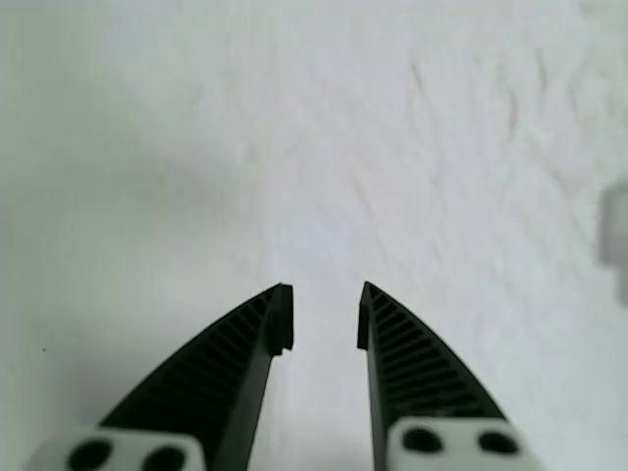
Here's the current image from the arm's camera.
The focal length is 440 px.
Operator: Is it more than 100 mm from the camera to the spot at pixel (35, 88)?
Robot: Yes.
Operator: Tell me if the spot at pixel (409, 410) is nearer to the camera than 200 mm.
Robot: Yes.
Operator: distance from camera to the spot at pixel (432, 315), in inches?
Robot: From the lens, the spot at pixel (432, 315) is about 8.1 in away.
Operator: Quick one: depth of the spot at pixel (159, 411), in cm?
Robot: From the lens, the spot at pixel (159, 411) is about 8.4 cm away.
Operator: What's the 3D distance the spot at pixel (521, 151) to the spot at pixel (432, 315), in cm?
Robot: Going straight from the spot at pixel (521, 151) to the spot at pixel (432, 315) covers 8.2 cm.
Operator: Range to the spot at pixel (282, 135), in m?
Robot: The depth of the spot at pixel (282, 135) is 0.202 m.
